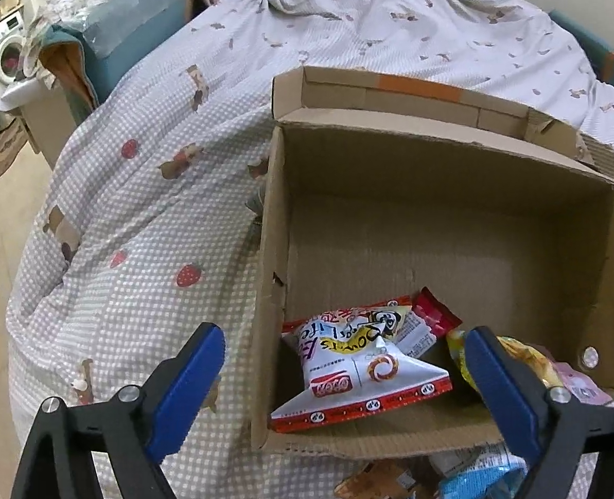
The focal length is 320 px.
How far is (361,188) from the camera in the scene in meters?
0.245

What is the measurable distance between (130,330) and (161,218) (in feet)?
0.394

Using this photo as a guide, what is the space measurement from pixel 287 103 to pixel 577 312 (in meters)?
0.311

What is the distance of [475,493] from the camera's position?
0.129 metres

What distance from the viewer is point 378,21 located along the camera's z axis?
2.193 feet

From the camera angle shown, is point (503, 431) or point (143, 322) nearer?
point (503, 431)

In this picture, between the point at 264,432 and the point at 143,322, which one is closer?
the point at 264,432

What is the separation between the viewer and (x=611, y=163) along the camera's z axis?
0.174m

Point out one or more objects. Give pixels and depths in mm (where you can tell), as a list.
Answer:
- white-and-red snack bag (368,374): 158 mm
- checked bedspread (135,230): 304 mm
- pink pouch (581,382): 153 mm
- yellow chip bag (527,353)
- open cardboard box (444,198): 252 mm
- teal sofa (135,30): 334 mm

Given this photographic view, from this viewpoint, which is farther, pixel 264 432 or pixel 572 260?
pixel 572 260

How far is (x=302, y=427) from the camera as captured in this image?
16.2 centimetres

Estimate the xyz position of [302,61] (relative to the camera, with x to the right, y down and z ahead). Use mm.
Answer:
(-15, -307, 457)

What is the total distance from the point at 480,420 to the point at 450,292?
113 millimetres

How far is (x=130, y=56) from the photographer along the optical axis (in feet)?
1.117

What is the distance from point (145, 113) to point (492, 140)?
14.66 inches

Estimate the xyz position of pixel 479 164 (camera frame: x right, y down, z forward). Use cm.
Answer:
(11.7, -5.8, 18.8)

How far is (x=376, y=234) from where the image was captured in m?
0.264

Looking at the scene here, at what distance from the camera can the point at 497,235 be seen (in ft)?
0.856
